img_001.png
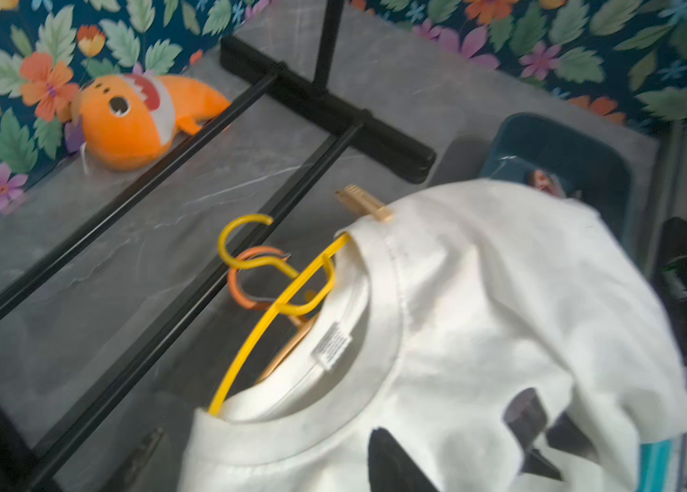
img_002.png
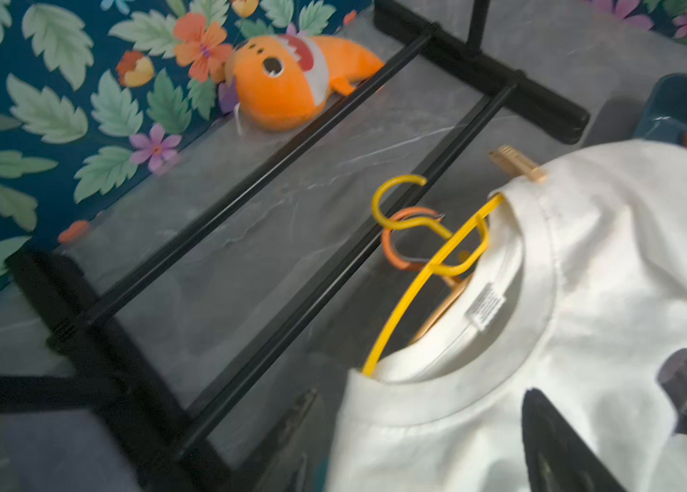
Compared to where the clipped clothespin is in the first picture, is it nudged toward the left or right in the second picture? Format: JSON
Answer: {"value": "right"}
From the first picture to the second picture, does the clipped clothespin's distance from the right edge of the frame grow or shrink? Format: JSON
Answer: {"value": "shrink"}
